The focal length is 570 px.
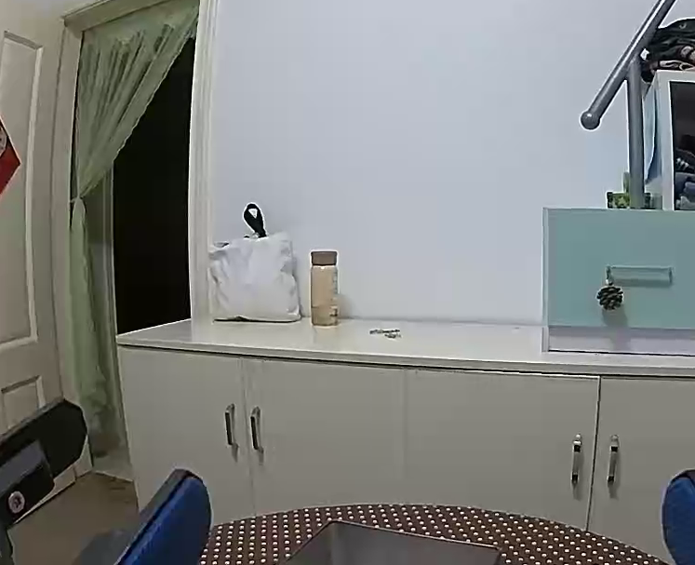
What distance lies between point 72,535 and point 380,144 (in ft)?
5.480

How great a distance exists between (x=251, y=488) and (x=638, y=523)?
83.7 centimetres

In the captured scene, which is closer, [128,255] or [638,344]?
[638,344]

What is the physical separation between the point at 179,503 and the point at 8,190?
7.265 feet

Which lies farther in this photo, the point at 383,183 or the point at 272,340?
the point at 383,183

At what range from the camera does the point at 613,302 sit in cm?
100.4

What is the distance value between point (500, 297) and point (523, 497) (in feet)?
1.922

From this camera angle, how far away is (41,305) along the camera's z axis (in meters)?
2.094

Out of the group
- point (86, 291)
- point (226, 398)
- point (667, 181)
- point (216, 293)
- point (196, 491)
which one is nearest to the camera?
point (196, 491)

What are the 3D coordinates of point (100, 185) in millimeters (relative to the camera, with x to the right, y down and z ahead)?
(-1124, -439, 2415)

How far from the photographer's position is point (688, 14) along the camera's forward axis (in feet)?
4.000

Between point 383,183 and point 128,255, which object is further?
point 128,255

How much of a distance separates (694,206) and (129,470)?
229.7 cm

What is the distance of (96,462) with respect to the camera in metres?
2.358

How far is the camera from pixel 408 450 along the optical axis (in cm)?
110.1

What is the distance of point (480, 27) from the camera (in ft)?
4.732

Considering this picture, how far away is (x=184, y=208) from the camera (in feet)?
7.458

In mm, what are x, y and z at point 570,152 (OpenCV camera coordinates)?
(560, -340, 1371)

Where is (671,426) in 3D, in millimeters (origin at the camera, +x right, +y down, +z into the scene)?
(581, 260, 905)

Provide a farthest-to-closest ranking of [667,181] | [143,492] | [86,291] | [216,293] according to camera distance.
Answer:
[86,291] → [216,293] → [143,492] → [667,181]

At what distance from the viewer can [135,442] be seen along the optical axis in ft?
4.532

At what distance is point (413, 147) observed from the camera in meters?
1.526

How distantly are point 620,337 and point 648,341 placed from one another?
2.33 inches
